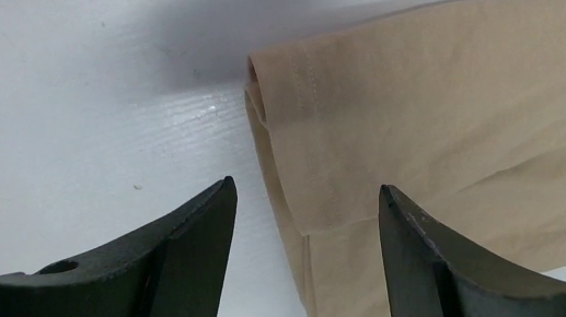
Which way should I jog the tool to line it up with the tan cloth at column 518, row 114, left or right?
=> Right
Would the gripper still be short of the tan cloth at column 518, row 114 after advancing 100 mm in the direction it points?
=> No
